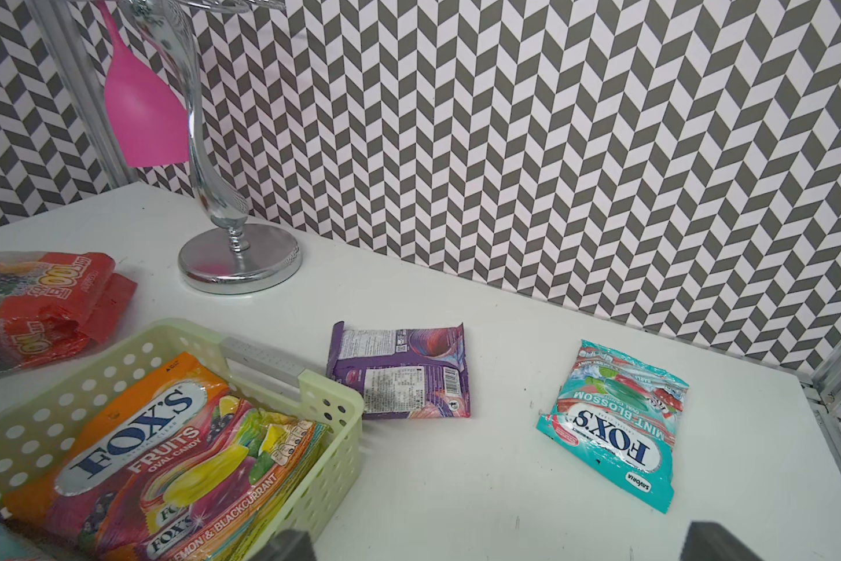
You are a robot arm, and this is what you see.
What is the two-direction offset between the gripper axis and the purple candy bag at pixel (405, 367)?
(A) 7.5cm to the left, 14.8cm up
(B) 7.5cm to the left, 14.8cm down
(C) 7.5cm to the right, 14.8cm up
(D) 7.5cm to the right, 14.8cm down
(B) 7.5cm to the left, 14.8cm down
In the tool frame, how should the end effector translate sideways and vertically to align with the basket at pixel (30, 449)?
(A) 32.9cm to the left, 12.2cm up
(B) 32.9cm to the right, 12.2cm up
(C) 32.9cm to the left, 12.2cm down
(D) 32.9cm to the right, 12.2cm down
(C) 32.9cm to the left, 12.2cm down
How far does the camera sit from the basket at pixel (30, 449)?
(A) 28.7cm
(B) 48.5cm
(A) 28.7cm
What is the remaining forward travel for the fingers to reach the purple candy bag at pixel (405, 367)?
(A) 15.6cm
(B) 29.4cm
(B) 29.4cm
